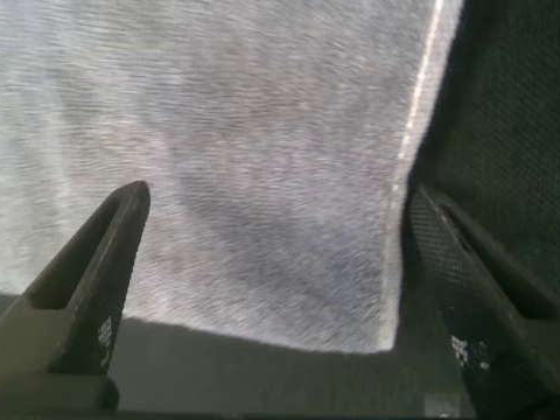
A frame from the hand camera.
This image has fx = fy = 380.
Find the distance between pixel x=513, y=144 and the grey towel near x=224, y=117.
Answer: around 3.8 in
The grey towel near x=224, y=117 or pixel x=46, y=250, which one's closer?
Answer: the grey towel near x=224, y=117
What depth does the camera see pixel x=68, y=382 at?
Answer: around 2.3 in
How far back from the lens is pixel x=513, y=144?
Answer: around 5.2 in
Is the separation between pixel x=120, y=61 and the camera under 7.4 in? Reply YES or NO.
Answer: YES
How far off is pixel x=427, y=41 from whoever took this picture?
Answer: around 4.7 in
